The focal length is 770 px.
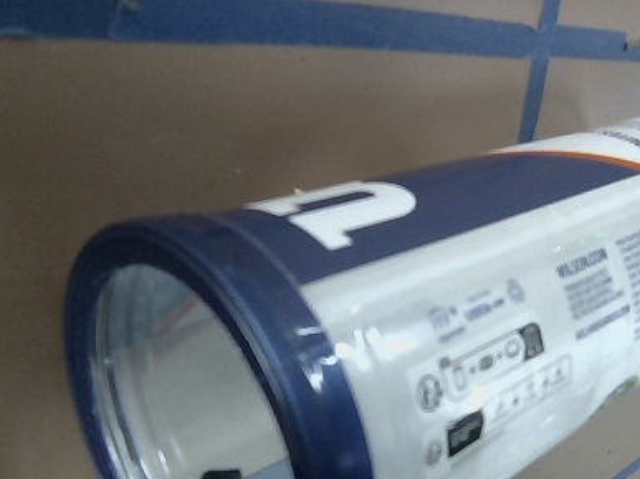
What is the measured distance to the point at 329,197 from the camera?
0.148m

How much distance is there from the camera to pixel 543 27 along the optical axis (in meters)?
0.242

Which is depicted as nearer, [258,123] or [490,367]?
[490,367]

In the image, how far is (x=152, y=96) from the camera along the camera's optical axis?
0.161 metres

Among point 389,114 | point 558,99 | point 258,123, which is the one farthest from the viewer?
point 558,99

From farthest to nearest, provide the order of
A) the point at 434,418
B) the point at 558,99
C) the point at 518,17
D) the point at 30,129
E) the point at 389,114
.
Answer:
the point at 558,99 → the point at 518,17 → the point at 389,114 → the point at 30,129 → the point at 434,418

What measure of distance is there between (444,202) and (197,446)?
0.079 meters

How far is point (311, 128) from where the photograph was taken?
0.190 meters

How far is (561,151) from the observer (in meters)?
0.192

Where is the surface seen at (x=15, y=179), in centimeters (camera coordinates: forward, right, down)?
(14.7, -5.5, -1.1)

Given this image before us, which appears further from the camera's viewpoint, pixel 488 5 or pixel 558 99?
pixel 558 99

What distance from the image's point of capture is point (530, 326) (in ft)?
0.468

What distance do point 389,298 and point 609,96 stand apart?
194mm

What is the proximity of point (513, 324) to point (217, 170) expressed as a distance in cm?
7.5

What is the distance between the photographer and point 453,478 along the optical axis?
0.433 feet

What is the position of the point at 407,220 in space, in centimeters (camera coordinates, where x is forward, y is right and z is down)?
(14.4, 1.7, -0.4)

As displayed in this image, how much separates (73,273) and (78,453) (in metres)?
0.045

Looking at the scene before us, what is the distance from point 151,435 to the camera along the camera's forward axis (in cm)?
16.8

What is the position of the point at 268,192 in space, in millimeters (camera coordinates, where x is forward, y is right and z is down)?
(188, -12, -11)

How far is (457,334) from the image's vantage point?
0.434ft

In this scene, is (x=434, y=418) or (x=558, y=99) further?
(x=558, y=99)

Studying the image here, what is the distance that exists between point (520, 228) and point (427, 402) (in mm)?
48
